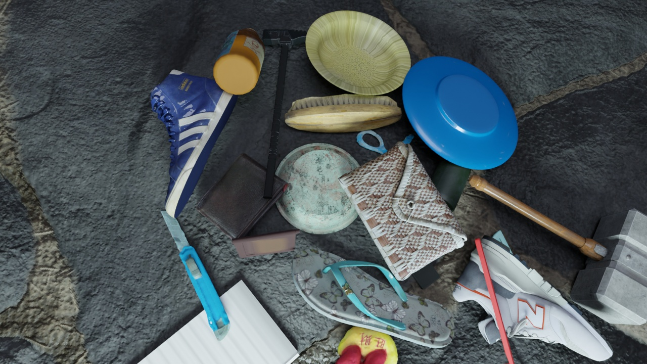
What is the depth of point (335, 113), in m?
0.752
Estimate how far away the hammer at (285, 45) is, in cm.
74.5
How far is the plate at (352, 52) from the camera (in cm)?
80.1
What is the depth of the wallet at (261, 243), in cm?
67.8
